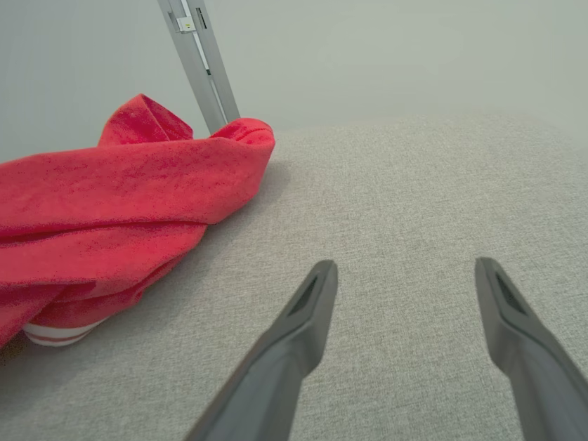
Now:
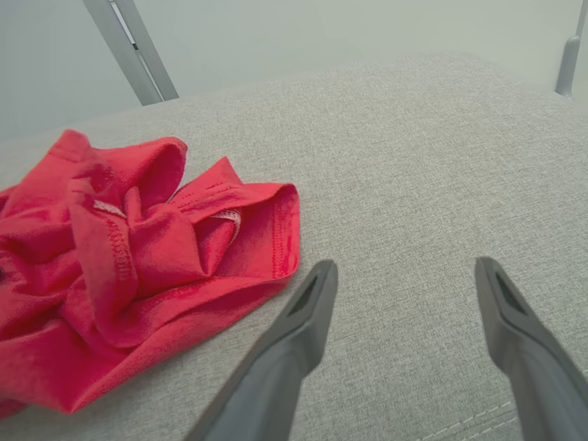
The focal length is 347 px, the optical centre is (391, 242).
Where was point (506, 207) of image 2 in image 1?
[570, 279]
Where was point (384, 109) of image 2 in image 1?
[445, 161]
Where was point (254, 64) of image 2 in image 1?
[314, 98]
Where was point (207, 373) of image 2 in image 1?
hidden
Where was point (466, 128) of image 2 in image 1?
[527, 189]
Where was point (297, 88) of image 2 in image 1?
[360, 131]
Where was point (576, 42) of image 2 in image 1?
out of view
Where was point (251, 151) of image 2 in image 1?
[317, 191]
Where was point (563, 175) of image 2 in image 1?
out of view
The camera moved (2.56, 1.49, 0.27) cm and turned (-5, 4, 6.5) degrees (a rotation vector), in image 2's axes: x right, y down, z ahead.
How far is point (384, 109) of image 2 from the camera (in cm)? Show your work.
Same point in image 1: (445, 161)
Lens distortion: small
With the camera's turn undone = (445, 161) rotated by (5, -4, -6.5) degrees = (410, 125)
Parallax in x = 410 - 384 = 26 px
Pixels from centre = 410 - 391 = 19 px
Depth = (focal length × move right - pixels from centre × move ahead) / parallax = (347 × 2.56 - 19 × 0.27) / 26 = (888.32 - 5.13) / 26 = 883.19 / 26 = 34.0 cm
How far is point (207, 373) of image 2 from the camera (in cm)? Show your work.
Same point in image 1: hidden, so can't triangulate
Estimated depth ≈ 16.8 cm
